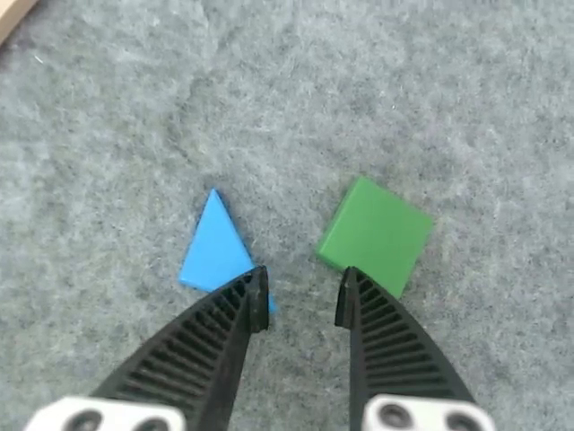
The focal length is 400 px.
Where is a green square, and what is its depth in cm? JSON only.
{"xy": [378, 233], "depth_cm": 15.3}
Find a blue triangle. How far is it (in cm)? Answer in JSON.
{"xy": [218, 258], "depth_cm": 14.0}
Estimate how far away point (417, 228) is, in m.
0.16
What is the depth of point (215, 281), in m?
0.14
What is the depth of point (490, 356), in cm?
16.8
